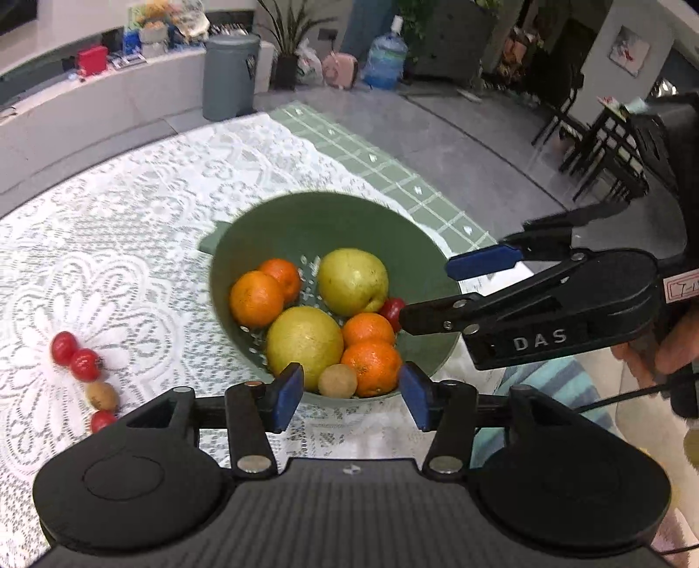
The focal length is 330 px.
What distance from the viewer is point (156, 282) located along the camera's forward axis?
0.936ft

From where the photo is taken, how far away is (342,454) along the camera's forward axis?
23.8 centimetres

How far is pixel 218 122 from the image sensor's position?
1.287m

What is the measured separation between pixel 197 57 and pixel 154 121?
36.5cm

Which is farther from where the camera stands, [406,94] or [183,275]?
[406,94]

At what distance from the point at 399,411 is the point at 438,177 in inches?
53.02

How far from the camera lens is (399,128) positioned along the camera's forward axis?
5.419 ft

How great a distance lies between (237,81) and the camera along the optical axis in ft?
3.788

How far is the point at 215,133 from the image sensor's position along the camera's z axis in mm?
468

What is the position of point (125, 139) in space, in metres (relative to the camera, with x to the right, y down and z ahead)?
(-1.004, -0.680, 1.075)

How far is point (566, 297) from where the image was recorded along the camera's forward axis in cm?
10.3

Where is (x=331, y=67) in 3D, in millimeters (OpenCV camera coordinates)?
(-122, -1442, 1741)

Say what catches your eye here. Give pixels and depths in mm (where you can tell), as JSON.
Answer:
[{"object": "lace cloth", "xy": [131, 245]}, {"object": "kiwi", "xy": [337, 381], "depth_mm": 206}, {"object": "green bowl", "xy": [332, 219], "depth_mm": 312}]

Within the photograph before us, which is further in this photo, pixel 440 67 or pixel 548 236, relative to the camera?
pixel 440 67

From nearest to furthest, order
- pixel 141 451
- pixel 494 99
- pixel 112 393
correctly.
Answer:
1. pixel 141 451
2. pixel 112 393
3. pixel 494 99

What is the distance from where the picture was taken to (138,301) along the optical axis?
26.8 cm

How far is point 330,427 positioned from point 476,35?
3.530 meters

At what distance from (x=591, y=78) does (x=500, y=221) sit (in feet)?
10.246
